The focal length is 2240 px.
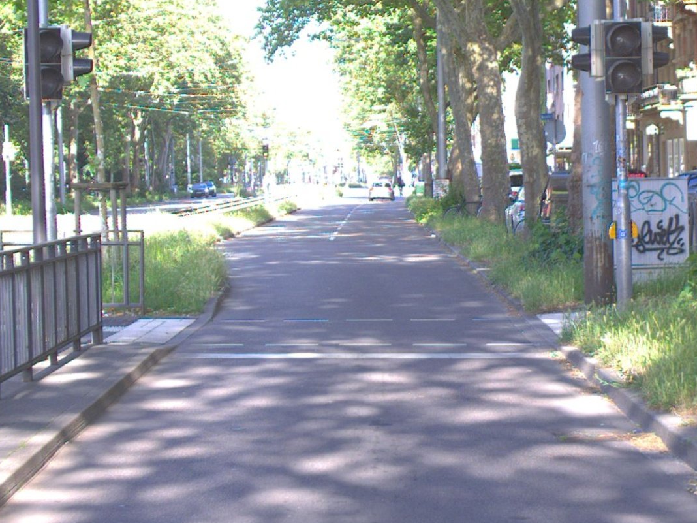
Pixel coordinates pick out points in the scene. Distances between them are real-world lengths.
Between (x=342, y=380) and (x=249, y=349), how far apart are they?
3.19 metres

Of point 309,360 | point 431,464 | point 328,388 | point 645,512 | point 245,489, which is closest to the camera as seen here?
point 645,512

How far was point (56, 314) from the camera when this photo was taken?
16.8 meters

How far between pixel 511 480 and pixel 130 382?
213 inches

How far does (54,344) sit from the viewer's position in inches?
653

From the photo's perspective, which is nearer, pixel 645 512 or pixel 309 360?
pixel 645 512

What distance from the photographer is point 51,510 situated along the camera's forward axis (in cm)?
1088

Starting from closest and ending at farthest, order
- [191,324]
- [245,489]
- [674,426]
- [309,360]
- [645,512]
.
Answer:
[645,512], [245,489], [674,426], [309,360], [191,324]

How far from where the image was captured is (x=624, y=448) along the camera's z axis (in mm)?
13731

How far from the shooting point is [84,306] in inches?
721

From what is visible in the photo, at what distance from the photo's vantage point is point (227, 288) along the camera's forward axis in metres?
27.7

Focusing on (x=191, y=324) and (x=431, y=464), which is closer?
(x=431, y=464)

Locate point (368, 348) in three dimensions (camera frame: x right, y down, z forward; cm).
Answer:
(19, 82, 2113)

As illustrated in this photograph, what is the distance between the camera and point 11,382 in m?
14.8

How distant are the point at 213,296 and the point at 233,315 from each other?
190 cm

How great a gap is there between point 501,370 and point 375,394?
97.4 inches

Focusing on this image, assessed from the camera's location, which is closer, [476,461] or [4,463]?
[4,463]

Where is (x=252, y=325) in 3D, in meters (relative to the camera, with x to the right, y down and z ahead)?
(-1.09, 0.71, 25.20)

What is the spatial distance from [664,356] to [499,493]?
16.3 feet

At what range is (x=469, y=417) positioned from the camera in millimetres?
15245

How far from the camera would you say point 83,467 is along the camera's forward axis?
12.4m

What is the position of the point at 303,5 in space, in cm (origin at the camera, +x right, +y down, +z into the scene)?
(-151, -861, 7561)

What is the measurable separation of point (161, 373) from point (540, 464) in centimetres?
572
